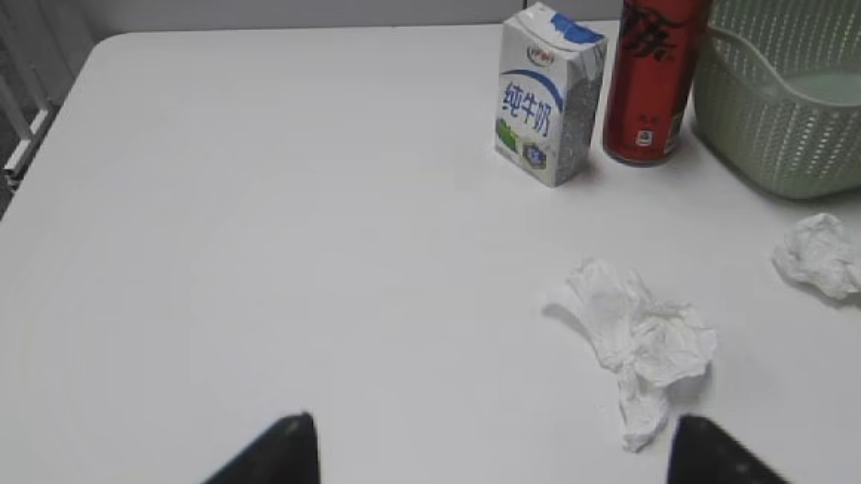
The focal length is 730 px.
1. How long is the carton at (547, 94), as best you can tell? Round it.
0.11 meters.
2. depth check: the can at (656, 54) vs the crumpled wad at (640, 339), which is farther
The can.
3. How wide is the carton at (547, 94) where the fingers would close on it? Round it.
0.07 meters.
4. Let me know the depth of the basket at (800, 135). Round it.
0.47 meters.
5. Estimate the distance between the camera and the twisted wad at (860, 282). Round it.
0.45 meters.
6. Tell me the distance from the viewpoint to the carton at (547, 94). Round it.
0.50 meters.
